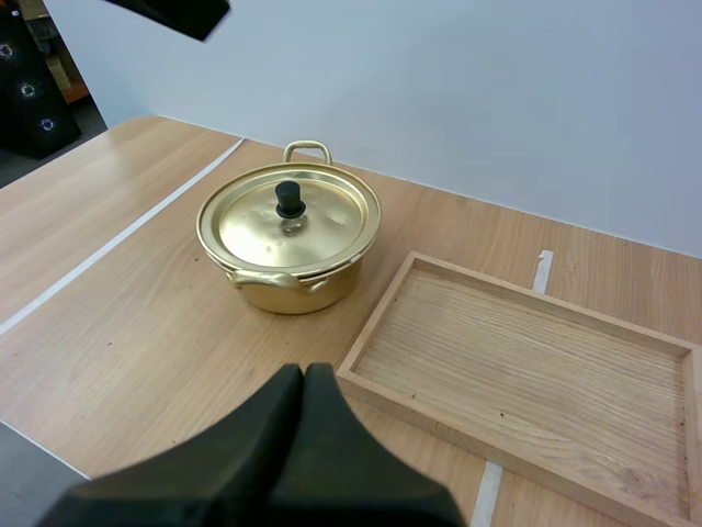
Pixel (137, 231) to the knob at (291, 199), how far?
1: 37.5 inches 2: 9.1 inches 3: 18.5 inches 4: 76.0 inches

2

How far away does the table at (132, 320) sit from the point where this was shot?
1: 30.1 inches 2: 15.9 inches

2

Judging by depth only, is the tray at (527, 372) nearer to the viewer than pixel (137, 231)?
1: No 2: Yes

2

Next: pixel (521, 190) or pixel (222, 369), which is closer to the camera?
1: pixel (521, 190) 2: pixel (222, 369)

2

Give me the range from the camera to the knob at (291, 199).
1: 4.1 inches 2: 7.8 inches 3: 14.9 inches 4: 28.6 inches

3

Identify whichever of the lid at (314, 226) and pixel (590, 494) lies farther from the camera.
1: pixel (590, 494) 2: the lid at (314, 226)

2

